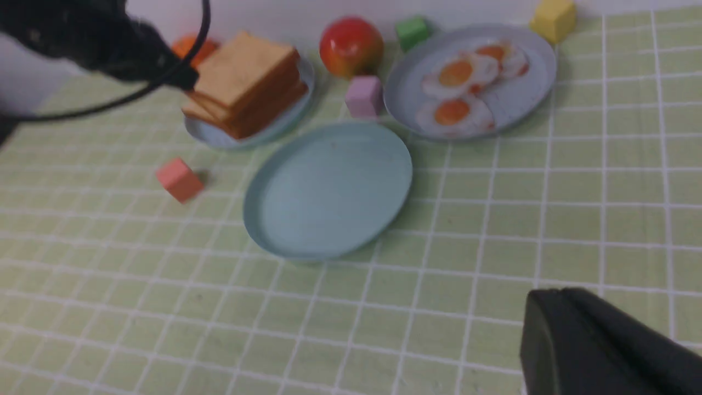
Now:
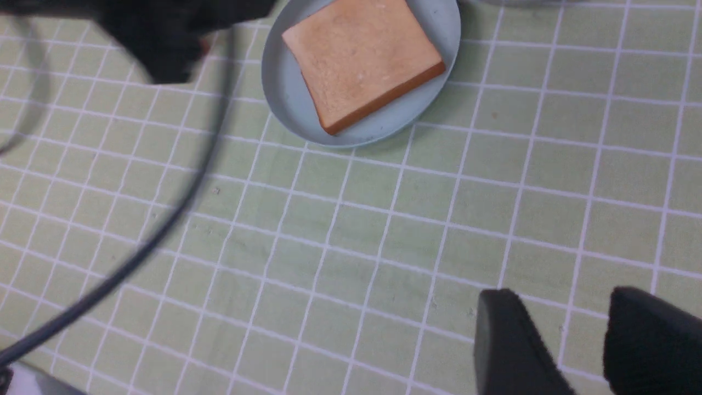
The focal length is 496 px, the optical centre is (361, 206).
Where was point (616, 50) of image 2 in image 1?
[543, 170]
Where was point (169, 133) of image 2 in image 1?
[162, 249]
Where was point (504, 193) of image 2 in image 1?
[462, 281]
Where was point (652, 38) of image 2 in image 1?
[571, 161]
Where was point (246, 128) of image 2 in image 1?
[234, 241]
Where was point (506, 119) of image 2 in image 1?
[460, 223]
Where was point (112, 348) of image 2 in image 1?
out of view
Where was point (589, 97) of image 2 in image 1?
[526, 204]
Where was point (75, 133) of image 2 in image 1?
[72, 253]
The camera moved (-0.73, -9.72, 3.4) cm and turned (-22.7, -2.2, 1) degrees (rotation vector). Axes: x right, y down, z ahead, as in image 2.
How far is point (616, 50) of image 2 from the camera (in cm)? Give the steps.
Match in image 1: (543, 170)
Lens distortion: small
Without the rotation = (543, 170) rotated by (22.7, 2.2, -1) degrees = (586, -52)
Parallax in y = -52 − 50 = -102 px
Pixels from centre = -52 − 206 = -258 px
Depth = (focal length × move down − pixels from centre × move ahead) / parallax = (496 × (-9.72) − (-258) × 3.4) / (-102) = (-4821.12 − (-877.2)) / (-102) = -3943.92 / (-102) = 38.7 cm
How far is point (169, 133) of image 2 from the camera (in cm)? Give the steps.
Match in image 1: (162, 249)
Lens distortion: small
Without the rotation = (162, 249) rotated by (22.7, 2.2, -1) degrees = (175, 52)
Parallax in y = 52 − 133 = -81 px
Pixels from centre = 52 − 206 = -154 px
Depth = (focal length × move down − pixels from centre × move ahead) / parallax = (496 × (-9.72) − (-154) × 3.4) / (-81) = (-4821.12 − (-523.6)) / (-81) = -4297.52 / (-81) = 53.1 cm
